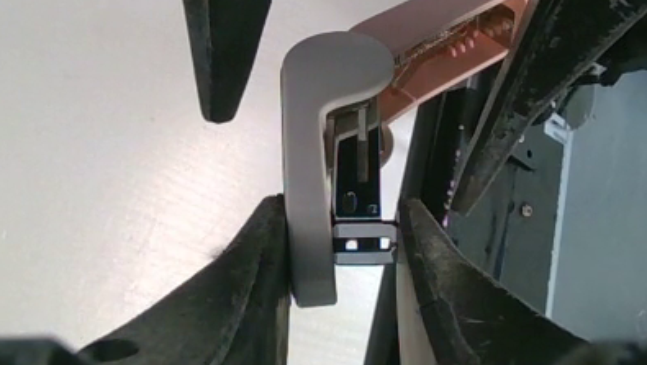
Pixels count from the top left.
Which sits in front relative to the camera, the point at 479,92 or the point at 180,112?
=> the point at 180,112
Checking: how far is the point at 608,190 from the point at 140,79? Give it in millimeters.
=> ~421 millimeters
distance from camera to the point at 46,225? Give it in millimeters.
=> ~299 millimeters
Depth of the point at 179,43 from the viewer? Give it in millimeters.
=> ~345 millimeters
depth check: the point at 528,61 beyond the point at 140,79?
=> no
